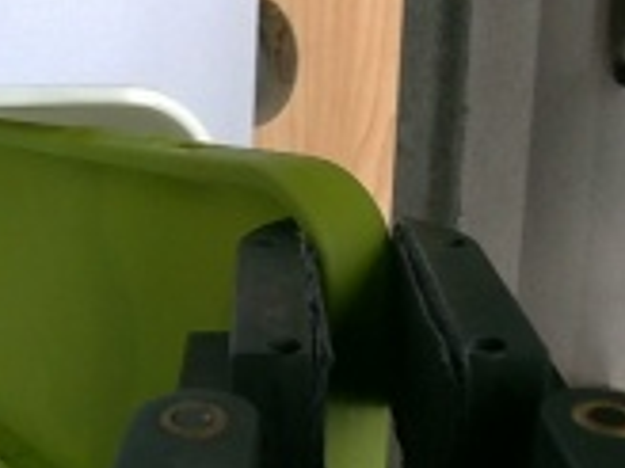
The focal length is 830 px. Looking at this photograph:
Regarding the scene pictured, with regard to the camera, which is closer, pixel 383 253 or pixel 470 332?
pixel 470 332

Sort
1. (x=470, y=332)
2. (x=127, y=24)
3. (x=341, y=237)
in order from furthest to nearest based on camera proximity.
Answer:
(x=127, y=24), (x=341, y=237), (x=470, y=332)

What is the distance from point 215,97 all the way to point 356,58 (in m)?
0.091

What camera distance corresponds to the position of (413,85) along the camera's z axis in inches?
51.05

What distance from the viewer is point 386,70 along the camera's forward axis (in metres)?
0.358

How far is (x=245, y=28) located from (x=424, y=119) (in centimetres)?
107.7

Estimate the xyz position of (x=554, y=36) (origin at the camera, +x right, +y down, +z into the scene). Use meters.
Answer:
(0.444, -0.366, 1.545)

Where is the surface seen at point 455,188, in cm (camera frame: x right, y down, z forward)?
(23.8, -7.7, 140.4)

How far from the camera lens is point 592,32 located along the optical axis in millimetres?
1632

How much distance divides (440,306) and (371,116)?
0.900 ft

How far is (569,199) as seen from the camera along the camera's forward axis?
1665 millimetres

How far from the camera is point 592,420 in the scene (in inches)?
2.89

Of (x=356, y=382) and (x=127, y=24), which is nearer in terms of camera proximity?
(x=356, y=382)

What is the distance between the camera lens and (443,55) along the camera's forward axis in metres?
1.337

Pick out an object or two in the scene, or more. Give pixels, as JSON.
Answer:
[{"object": "lime-green phone case", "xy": [104, 298]}]

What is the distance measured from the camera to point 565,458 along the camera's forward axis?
0.066 meters

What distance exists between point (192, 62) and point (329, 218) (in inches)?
6.83

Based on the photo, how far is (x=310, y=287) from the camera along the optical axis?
0.092m
